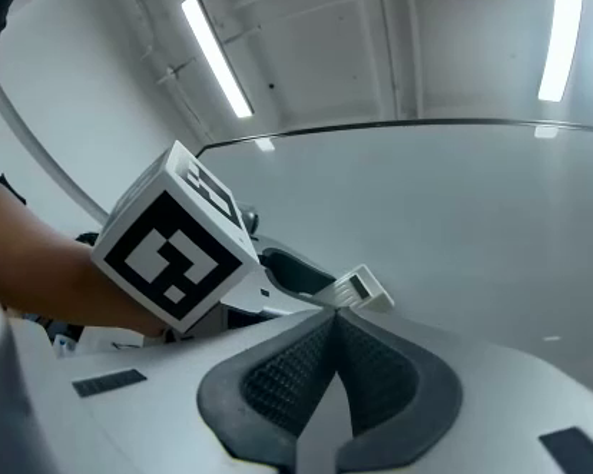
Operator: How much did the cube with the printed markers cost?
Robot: Can't tell from a photo.
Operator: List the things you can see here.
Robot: A dark gripper, a cube with black and white markers, a person's arm, a small off-white object, a pale surface and ceiling lights.
Operator: I wonder if pixel (497, 204) is further away from the camera than pixel (247, 82). (yes/no)
Robot: no
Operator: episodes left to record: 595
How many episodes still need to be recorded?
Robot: 595 episodes
Operator: Compared with pixel (278, 113), is the point at (357, 288) farther from the camera? (yes/no)
Robot: no
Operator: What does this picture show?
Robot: A dark two-fingered gripper points over a pale surface towards a small off-white object, with a white cube bearing black square markers and someone's arm on the left, and ceiling lights above.
